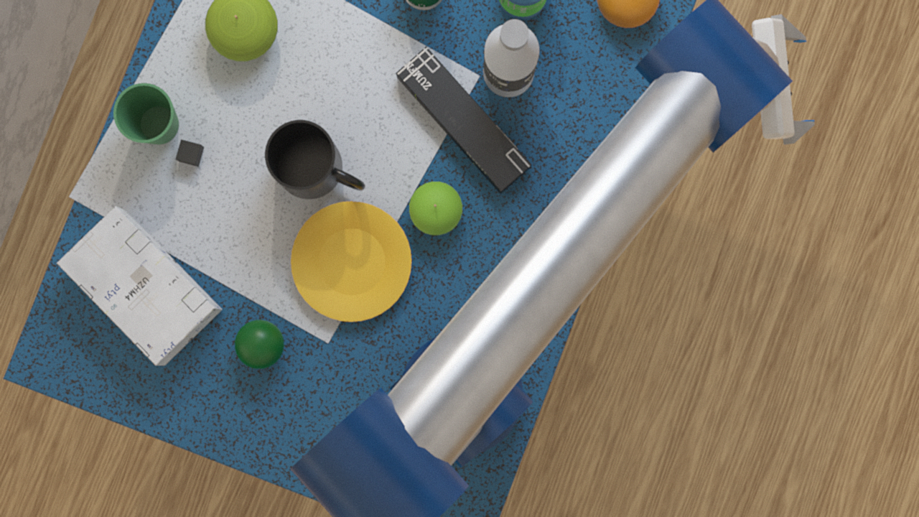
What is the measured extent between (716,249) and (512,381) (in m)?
1.252

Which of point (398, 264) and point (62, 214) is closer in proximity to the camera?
point (398, 264)

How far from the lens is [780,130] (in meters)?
1.757

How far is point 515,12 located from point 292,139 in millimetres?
301

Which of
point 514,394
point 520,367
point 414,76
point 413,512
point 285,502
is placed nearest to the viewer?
point 413,512

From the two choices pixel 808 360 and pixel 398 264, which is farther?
pixel 808 360

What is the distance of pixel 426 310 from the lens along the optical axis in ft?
6.319

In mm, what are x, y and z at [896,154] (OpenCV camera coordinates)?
(716, -170, 2695)

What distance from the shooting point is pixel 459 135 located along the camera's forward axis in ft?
6.239

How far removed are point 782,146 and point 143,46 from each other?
1177mm

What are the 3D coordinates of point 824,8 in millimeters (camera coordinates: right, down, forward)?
(602, -412, 2710)

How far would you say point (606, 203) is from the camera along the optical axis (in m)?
1.547

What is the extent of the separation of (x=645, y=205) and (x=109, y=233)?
65.1 centimetres

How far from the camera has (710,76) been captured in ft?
5.285

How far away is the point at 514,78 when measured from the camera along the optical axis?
5.947 feet

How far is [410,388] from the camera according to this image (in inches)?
57.64

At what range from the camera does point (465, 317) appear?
1.500 meters
